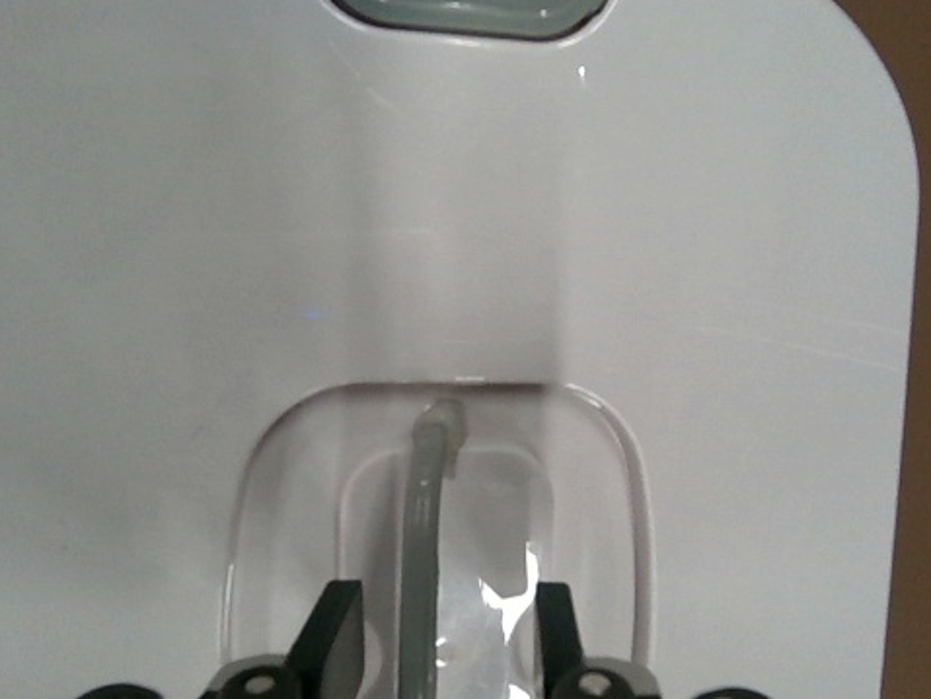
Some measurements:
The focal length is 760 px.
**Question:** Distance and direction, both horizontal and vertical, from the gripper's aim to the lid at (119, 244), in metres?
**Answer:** Pointing the fingers straight at the lid at (119, 244) calls for a shift of 0.065 meters to the left and 0.088 meters up.

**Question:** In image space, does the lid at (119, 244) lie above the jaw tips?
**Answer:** Yes.

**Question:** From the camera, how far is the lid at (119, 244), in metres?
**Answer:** The lid at (119, 244) is at a depth of 0.151 meters.

